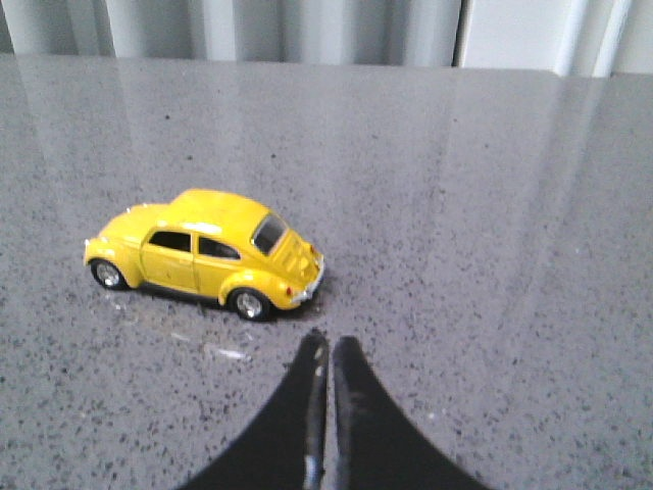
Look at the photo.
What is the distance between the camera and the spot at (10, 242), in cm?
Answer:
The camera is 26.4 centimetres from the spot at (10, 242).
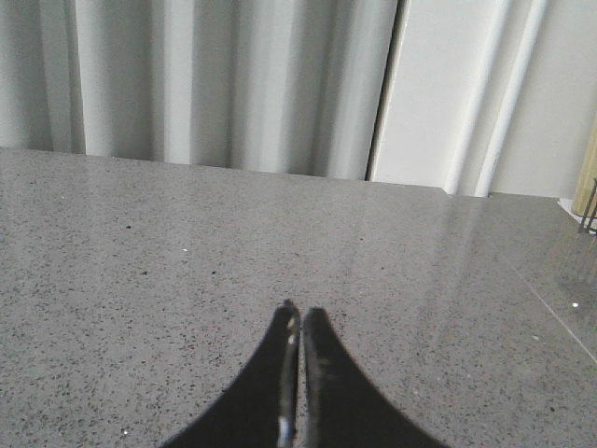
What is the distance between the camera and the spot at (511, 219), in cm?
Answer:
The camera is 63.7 centimetres from the spot at (511, 219).
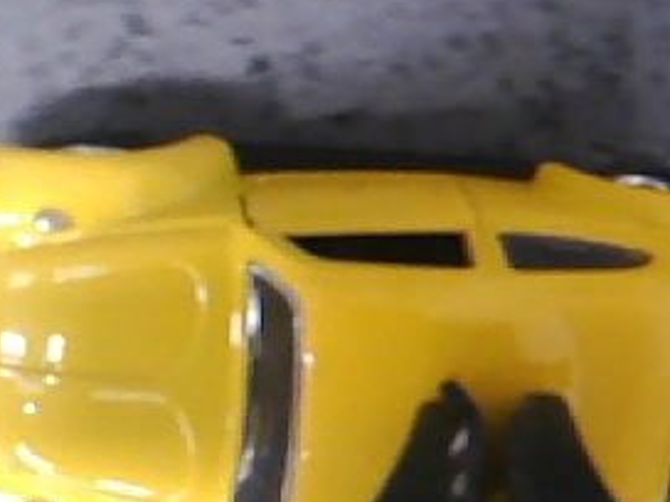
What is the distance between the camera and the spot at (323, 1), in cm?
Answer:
The camera is 15.5 centimetres from the spot at (323, 1).
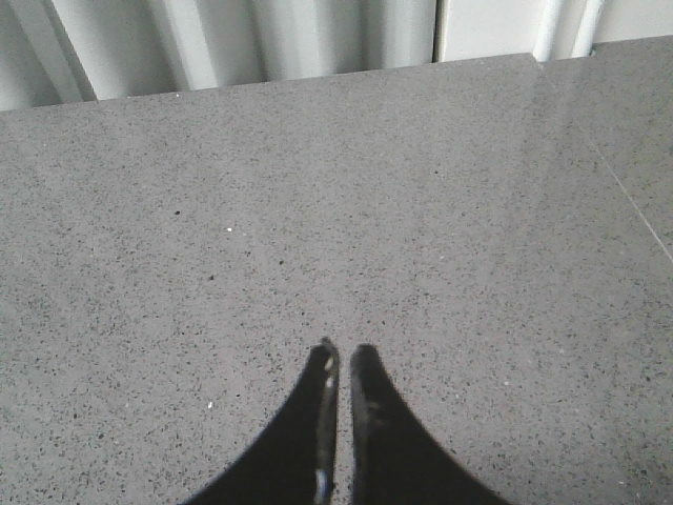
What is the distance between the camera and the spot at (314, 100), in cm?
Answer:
The camera is 60.7 centimetres from the spot at (314, 100).
